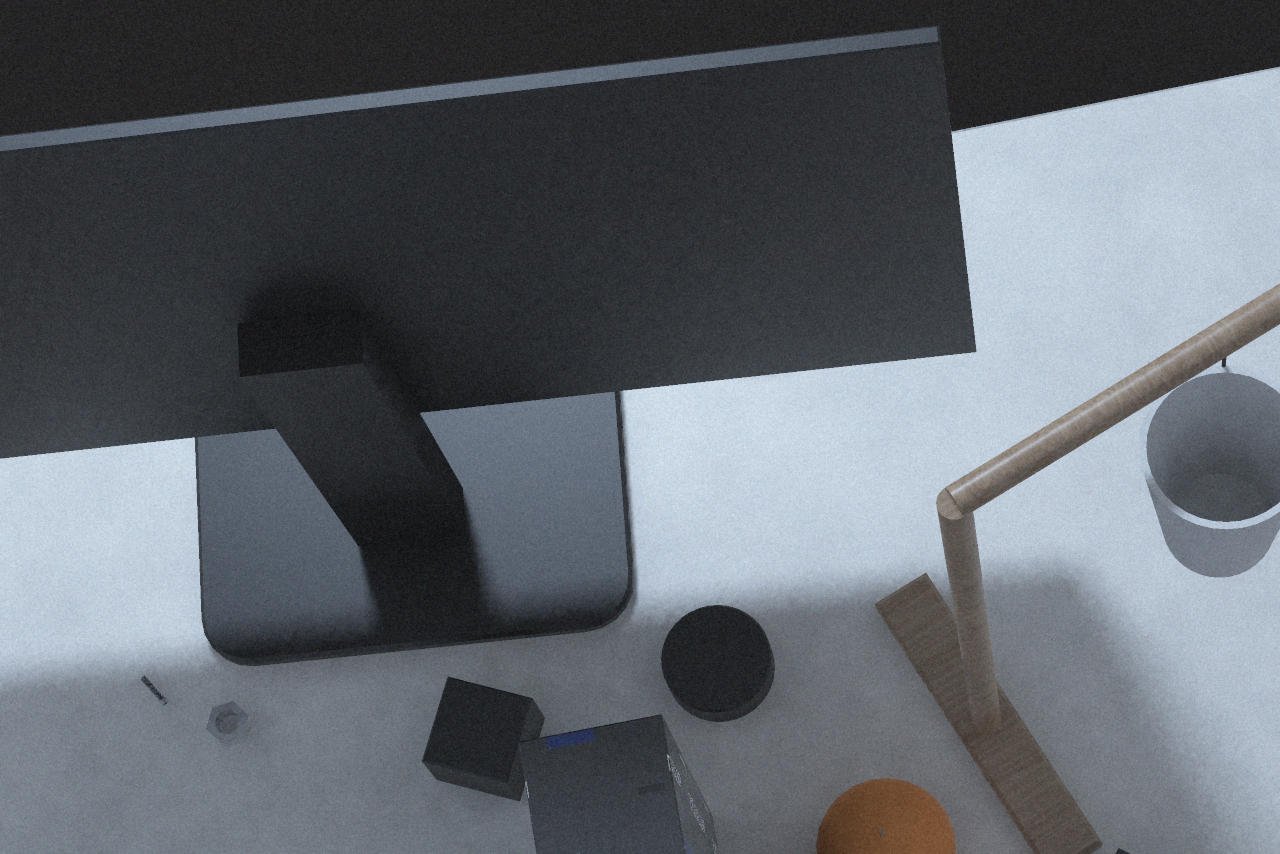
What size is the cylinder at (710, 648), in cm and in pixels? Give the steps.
True span ~ 5.8 cm
Edge pixels: (692, 611), (744, 715)
Span in pixels = sqrt((744 - 692)**2 + (715 - 611)**2) = 116 px
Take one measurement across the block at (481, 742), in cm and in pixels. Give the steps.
True span ~ 5.1 cm
Edge pixels: (469, 788), (497, 689)
Span in pixels = sqrt((497 - 469)**2 + (788 - 689)**2) = 103 px
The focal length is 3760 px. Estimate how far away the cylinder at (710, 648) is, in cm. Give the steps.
Depth = focal length * true span / span in pixels = 3760 * 5.8 / 116 = 188.0 cm
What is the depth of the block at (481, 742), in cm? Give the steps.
Depth = focal length * true span / span in pixels = 3760 * 5.1 / 103 = 186.2 cm
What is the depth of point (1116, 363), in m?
1.887
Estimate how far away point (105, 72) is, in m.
2.221
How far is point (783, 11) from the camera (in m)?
2.293
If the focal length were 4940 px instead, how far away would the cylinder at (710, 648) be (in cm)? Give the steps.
Depth = focal length * true span / span in pixels = 4940 * 5.8 / 116 = 247.0 cm
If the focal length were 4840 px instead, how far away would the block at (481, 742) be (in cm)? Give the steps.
Depth = focal length * true span / span in pixels = 4840 * 5.1 / 103 = 239.7 cm
